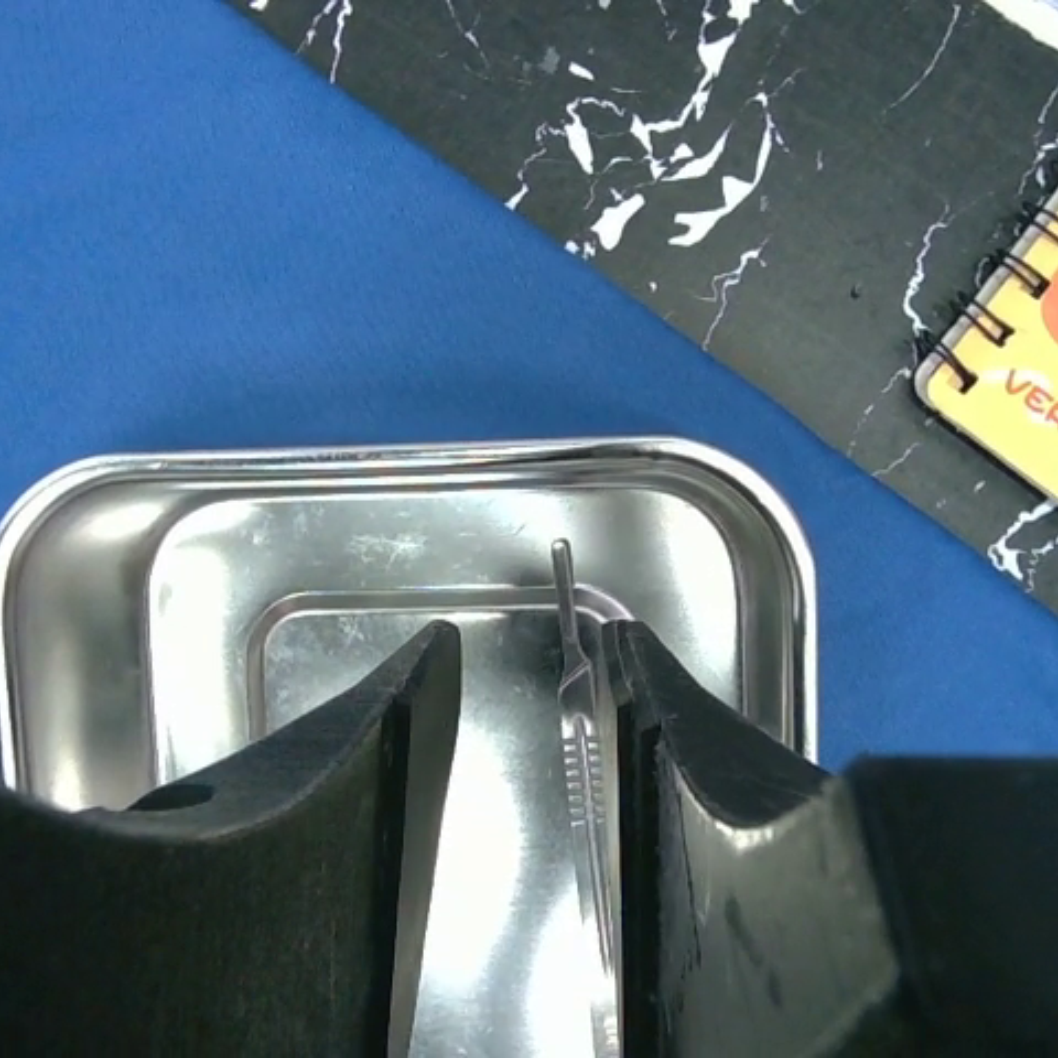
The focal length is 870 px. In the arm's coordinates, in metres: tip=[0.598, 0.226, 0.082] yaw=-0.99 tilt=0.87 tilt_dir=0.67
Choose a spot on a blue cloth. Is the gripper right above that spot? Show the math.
Blue cloth: pixel (144, 236)
Spot straight below the gripper: (555, 606)
Offset right in the image ~ -0.097 m
Offset up in the image ~ 0.087 m
Image right, in the arm's axes = (cos(yaw), sin(yaw)) = (cos(-0.99), sin(-0.99)) = (0.549, -0.836)
Image up, in the arm's axes = (-sin(yaw), cos(yaw)) = (0.836, 0.549)
Move = offset right * image right + offset up * image up = -0.097 * (0.549, -0.836) + 0.087 * (0.836, 0.549) = (0.019, 0.129) m
Target = tip + move = (0.598, 0.226) + (0.019, 0.129) = (0.617, 0.355) m
Length of the move = sqrt(0.019**2 + 0.129**2) = 0.130 m
Lined up (within 0.02 m)? 0.130 >= 0.02, so no
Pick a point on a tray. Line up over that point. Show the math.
Tray: pixel (184, 600)
Spot straight below the gripper: (555, 606)
Offset right in the image ~ -0.090 m
Offset up in the image ~ 0.000 m
Image right, in the arm's axes = (cos(yaw), sin(yaw)) = (cos(-0.99), sin(-0.99)) = (0.549, -0.836)
Image up, in the arm's axes = (-sin(yaw), cos(yaw)) = (0.836, 0.549)
Move = offset right * image right + offset up * image up = -0.090 * (0.549, -0.836) + 0.000 * (0.836, 0.549) = (-0.049, 0.075) m
Target = tip + move = (0.598, 0.226) + (-0.049, 0.075) = (0.549, 0.301) m
Length of the move = sqrt((-0.049)**2 + 0.075**2) = 0.090 m
Lined up already (within 0.02 m)? 0.090 >= 0.02, so no
